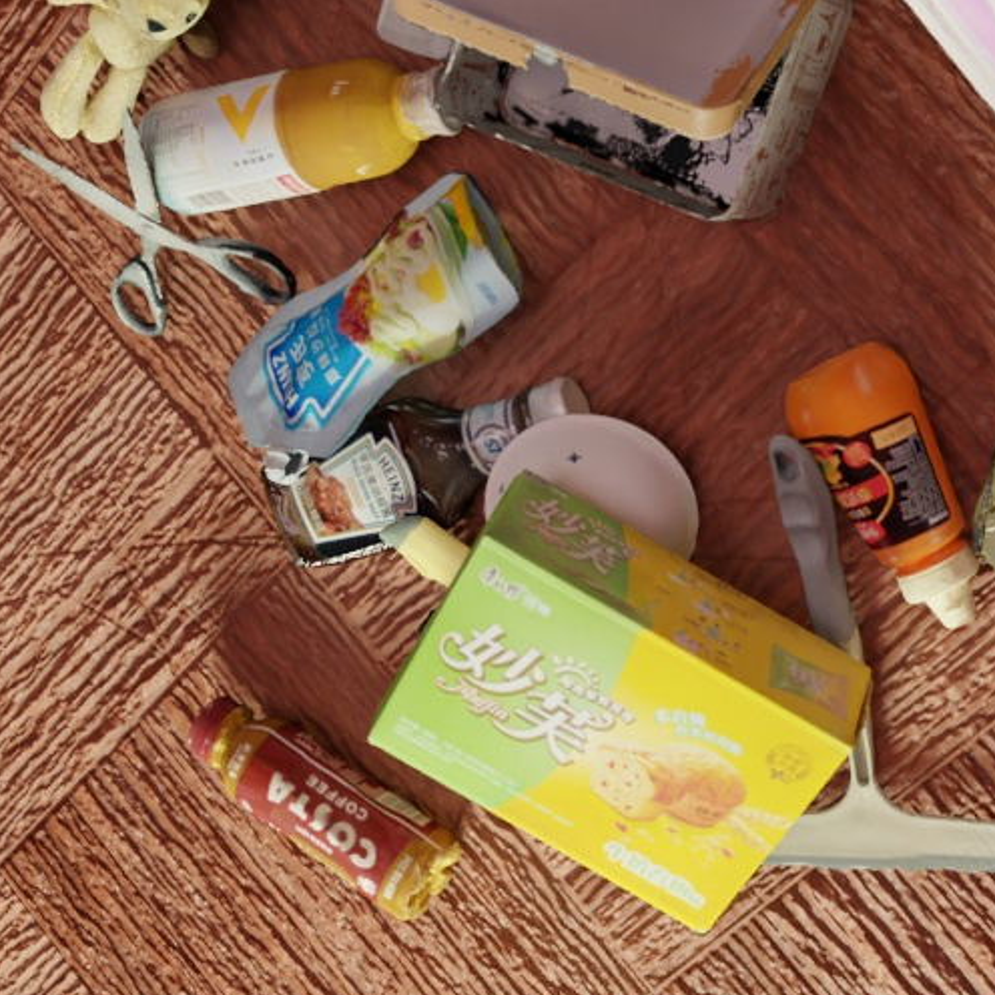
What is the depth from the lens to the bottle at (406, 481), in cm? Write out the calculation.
Edge pixels: (275, 518), (589, 402)
Physical size parallel to the image plane ≈ 18.9 cm
Apparent size = √((589 - 275)² + (518 - 402)²) = 335 px
Focal length ≈ 1840 px
Distance from the camera = focal length × physical size / apparent size = 1840 × 18.9 / 335 = 103.8 cm
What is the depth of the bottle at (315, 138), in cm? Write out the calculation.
Edge pixels: (150, 162), (436, 99)
Physical size parallel to the image plane ≈ 16.2 cm
Apparent size = √((436 - 150)² + (162 - 99)²) = 293 px
Distance from the camera = focal length × physical size / apparent size = 1840 × 16.2 / 293 = 101.7 cm
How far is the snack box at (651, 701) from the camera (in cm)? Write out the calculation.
Edge pixels: (442, 599), (806, 809)
Physical size parallel to the image plane ≈ 21.3 cm
Apparent size = √((806 - 442)² + (809 - 599)²) = 420 px
Distance from the camera = focal length × physical size / apparent size = 1840 × 21.3 / 420 = 93.3 cm
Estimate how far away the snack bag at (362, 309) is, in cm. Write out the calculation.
Edge pixels: (242, 429), (501, 225)
Physical size parallel to the image plane ≈ 18.4 cm
Apparent size = √((501 - 242)² + (429 - 225)²) = 330 px
Distance from the camera = focal length × physical size / apparent size = 1840 × 18.4 / 330 = 102.6 cm
